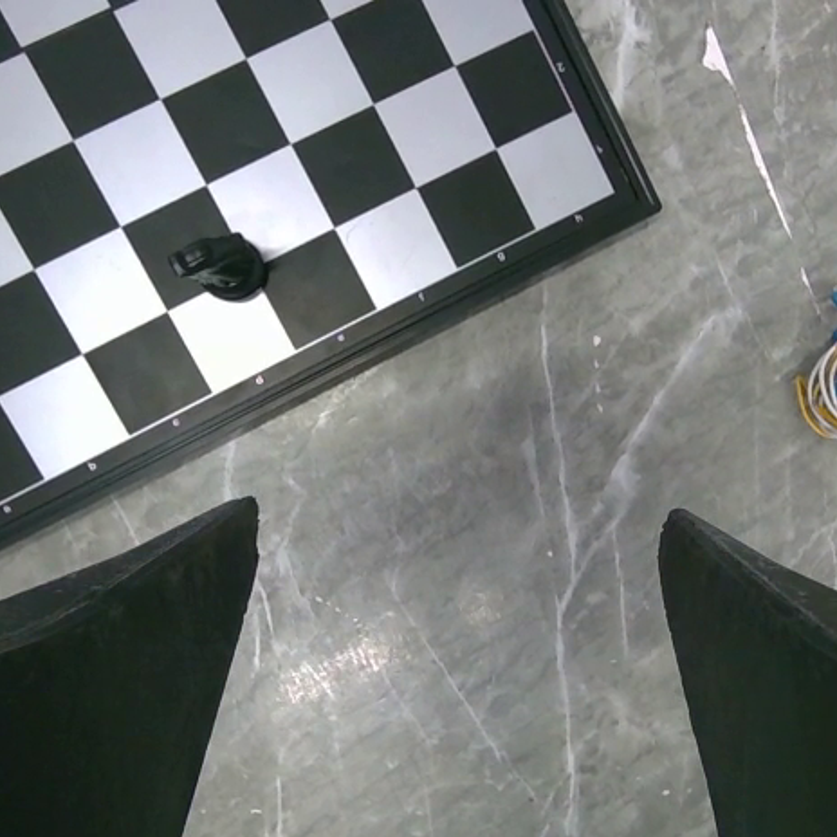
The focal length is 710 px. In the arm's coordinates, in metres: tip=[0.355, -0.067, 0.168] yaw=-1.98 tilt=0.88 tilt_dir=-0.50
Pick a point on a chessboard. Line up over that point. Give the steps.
Chessboard: pixel (412, 154)
Where the gripper would land: (434, 476)
Gap right in the picture ≈ -0.011 m
Gap up in the picture ≈ 0.128 m
Picture right, in the arm's axes = (cos(yaw), sin(yaw)) = (cos(-1.98), sin(-1.98)) = (-0.398, -0.917)
Picture up, in the arm's axes = (-sin(yaw), cos(yaw)) = (0.917, -0.398)
Move = gap right × picture right + gap up × picture up = -0.011 × (-0.398, -0.917) + 0.128 × (0.917, -0.398) = (0.122, -0.041) m
Goal = tip + move = (0.355, -0.067) + (0.122, -0.041) = (0.477, -0.108) m
Distance to move = √(0.122² + (-0.041)²) = 0.129 m
Lined up before moving (within 0.02 m)? 0.129 ≥ 0.02, so no
